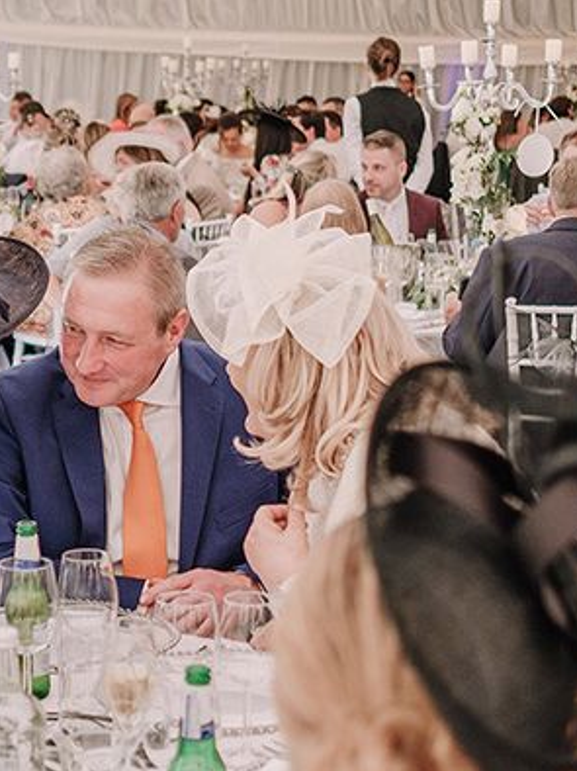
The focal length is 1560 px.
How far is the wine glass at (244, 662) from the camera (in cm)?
223.8
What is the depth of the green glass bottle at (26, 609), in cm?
228.5
